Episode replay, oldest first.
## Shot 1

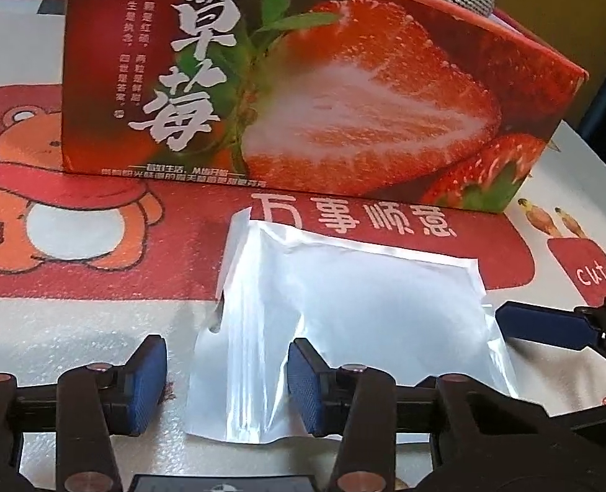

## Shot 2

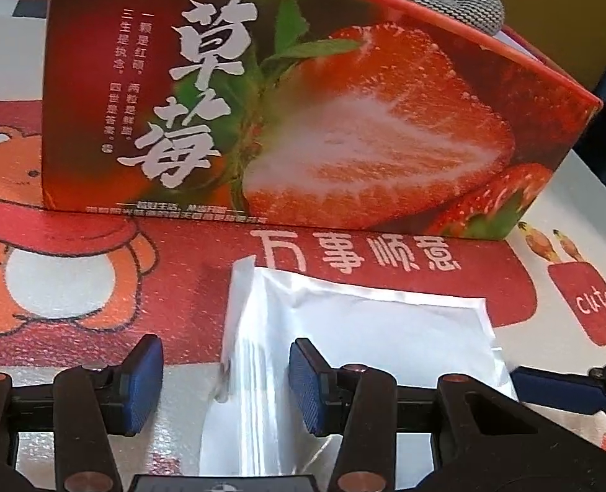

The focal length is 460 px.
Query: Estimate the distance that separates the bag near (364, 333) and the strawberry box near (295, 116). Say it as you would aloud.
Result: Nine centimetres
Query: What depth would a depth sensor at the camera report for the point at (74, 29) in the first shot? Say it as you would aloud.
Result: Sixteen centimetres
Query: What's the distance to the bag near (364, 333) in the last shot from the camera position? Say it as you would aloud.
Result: Nineteen centimetres
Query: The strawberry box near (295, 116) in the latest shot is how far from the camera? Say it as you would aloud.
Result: Nineteen centimetres
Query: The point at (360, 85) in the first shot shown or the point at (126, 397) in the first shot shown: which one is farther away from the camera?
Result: The point at (360, 85) in the first shot shown
